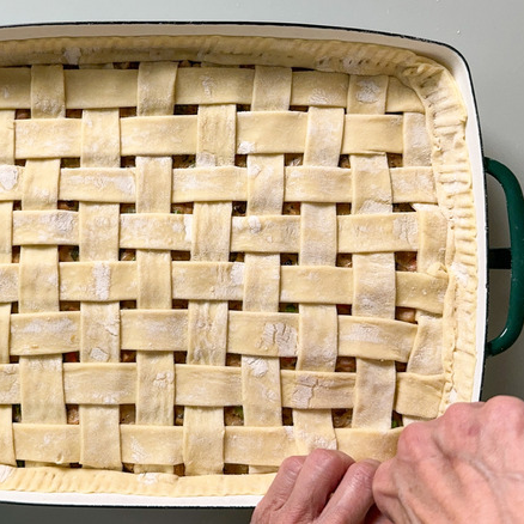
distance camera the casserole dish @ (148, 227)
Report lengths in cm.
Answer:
49.9 centimeters, roughly.
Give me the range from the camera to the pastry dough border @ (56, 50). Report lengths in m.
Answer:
Approximately 0.502 meters.
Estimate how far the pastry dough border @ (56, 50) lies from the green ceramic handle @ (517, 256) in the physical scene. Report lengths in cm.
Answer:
Looks like 26.2 centimeters.
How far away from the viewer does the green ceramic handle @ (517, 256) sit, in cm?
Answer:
48.9 centimeters, roughly.
